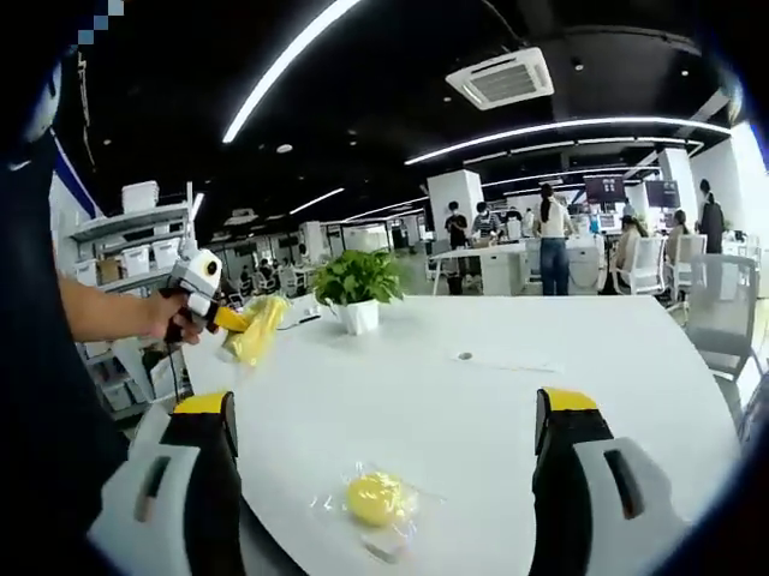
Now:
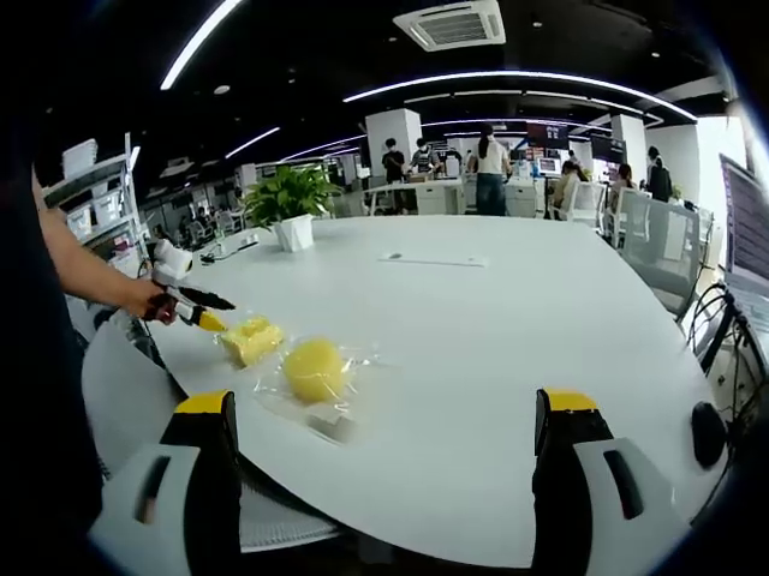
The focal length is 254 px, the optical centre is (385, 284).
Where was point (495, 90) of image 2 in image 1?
[549, 144]
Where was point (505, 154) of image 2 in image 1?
[565, 213]
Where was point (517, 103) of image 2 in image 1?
[570, 154]
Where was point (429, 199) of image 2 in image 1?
[493, 267]
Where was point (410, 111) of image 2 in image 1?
[469, 171]
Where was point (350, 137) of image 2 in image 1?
[412, 199]
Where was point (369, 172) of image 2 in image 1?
[432, 235]
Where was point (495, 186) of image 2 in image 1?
[559, 251]
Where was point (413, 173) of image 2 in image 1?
[476, 239]
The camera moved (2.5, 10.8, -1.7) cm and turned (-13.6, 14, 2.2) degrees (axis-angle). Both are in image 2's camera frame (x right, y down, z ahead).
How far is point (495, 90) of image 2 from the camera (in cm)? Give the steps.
Same point in image 1: (549, 144)
Lens distortion: too large to triangulate
Depth by eye ≈ 339.8 cm
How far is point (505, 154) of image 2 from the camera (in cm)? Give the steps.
Same point in image 1: (565, 213)
Lens distortion: too large to triangulate
Depth by eye ≈ 238.9 cm
